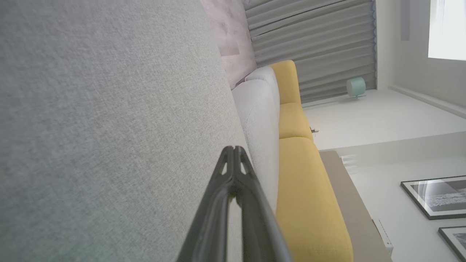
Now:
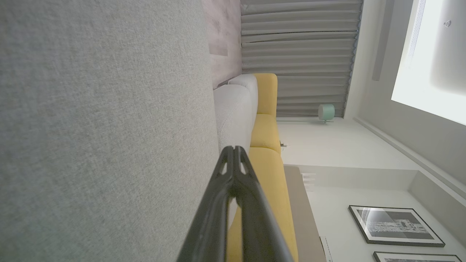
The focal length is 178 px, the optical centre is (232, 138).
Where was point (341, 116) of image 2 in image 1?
[374, 88]
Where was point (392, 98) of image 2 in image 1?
[429, 55]
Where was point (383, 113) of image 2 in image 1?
[422, 74]
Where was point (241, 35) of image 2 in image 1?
[249, 29]
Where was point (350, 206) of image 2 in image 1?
[402, 183]
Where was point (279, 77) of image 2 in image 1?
[296, 62]
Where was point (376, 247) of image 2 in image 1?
[440, 222]
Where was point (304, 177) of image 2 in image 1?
[344, 159]
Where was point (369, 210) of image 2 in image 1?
[426, 184]
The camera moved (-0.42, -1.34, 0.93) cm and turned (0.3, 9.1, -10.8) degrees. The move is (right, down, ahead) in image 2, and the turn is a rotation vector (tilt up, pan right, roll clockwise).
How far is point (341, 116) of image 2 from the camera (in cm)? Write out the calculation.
Same point in image 1: (374, 88)
Lens distortion: small
Corrected for the turn = (374, 88) rotated by (-0.3, -9.1, 10.8) degrees = (338, 116)
Shift in x = 338 - 341 = -3 px, too small to triangulate
Estimated depth ≈ 348.8 cm
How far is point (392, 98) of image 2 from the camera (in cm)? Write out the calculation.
Same point in image 1: (429, 55)
Lens distortion: too large to triangulate
Estimated depth ≈ 245.7 cm
